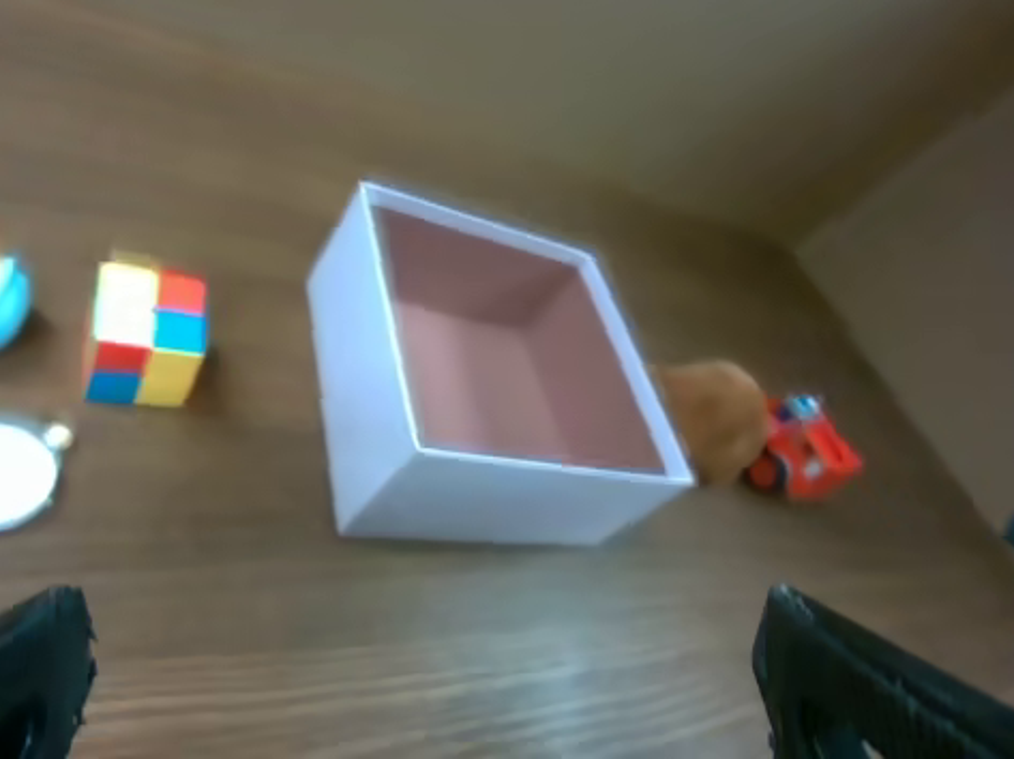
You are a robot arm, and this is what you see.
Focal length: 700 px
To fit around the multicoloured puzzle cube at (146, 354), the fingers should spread 0.05 meters.
